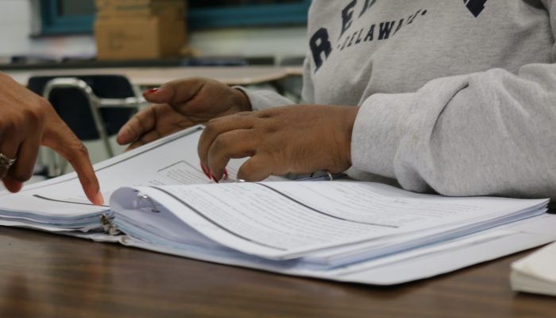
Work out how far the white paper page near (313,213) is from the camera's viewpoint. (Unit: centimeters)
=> Depth: 66.8 centimeters.
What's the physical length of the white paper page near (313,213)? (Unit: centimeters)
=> About 28.0 centimeters, I think.
